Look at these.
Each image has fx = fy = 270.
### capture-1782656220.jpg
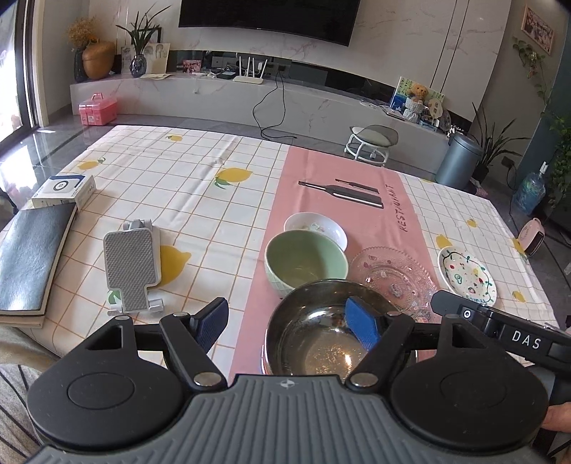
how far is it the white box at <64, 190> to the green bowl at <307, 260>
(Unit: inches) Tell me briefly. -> Best guess: 16.8 in.
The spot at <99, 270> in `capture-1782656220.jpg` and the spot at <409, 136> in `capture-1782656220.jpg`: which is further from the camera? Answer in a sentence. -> It would be the spot at <409, 136> in `capture-1782656220.jpg`.
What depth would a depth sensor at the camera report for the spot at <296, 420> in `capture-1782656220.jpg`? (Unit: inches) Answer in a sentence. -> The depth is 1.8 in.
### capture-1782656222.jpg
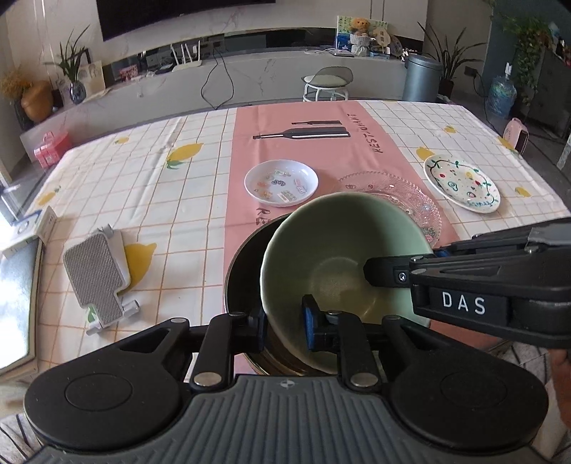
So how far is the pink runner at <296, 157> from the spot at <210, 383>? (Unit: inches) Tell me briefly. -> Straight line: 15.4 in.
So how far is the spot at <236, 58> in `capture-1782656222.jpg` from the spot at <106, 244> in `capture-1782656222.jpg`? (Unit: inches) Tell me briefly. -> Around 66.1 in.
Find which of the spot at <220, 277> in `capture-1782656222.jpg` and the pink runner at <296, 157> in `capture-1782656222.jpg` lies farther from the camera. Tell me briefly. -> The pink runner at <296, 157> in `capture-1782656222.jpg`, I'd say.
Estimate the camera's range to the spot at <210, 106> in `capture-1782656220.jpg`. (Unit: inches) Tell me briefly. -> Roughly 64.4 in from the viewpoint.
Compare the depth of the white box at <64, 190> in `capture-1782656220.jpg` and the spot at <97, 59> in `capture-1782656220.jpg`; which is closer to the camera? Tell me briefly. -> The white box at <64, 190> in `capture-1782656220.jpg`, it seems.
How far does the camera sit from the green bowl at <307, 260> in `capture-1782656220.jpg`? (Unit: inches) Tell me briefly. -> Approximately 13.5 in.
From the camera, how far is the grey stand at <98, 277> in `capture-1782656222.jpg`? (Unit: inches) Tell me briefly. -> 8.9 in from the camera.
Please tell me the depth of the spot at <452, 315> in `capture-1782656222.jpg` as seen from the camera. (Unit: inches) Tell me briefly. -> 3.1 in.
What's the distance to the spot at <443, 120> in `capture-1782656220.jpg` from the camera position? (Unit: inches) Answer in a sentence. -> The spot at <443, 120> in `capture-1782656220.jpg` sits about 65.0 in away.
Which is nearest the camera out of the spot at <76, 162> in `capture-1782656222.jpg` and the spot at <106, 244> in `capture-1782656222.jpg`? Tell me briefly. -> Looks like the spot at <106, 244> in `capture-1782656222.jpg`.
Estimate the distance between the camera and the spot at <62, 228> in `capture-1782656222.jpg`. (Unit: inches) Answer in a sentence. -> The spot at <62, 228> in `capture-1782656222.jpg` sits about 13.0 in away.
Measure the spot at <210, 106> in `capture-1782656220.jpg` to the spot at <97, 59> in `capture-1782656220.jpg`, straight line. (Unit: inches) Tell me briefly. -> Estimated: 45.3 in.
